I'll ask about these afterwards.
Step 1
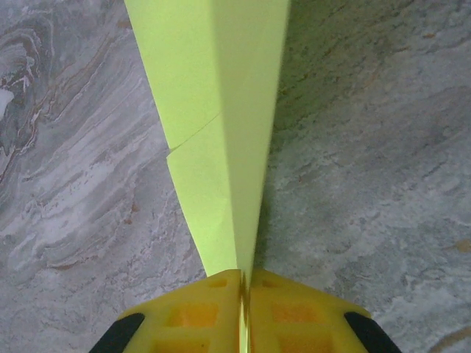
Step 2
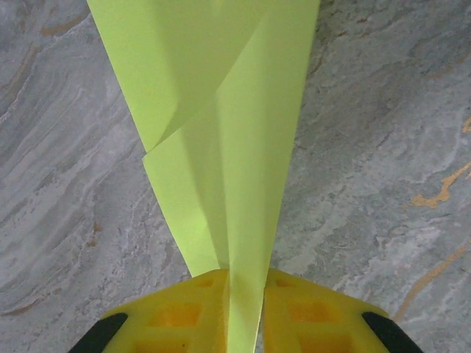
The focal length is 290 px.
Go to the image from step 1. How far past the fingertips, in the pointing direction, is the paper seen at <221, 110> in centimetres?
3.8 cm
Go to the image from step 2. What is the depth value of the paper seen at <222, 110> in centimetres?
10.1 cm
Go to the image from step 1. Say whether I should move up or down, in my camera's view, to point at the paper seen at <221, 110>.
up
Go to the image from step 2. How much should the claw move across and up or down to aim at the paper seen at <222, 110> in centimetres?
0.8 cm left, 4.9 cm up
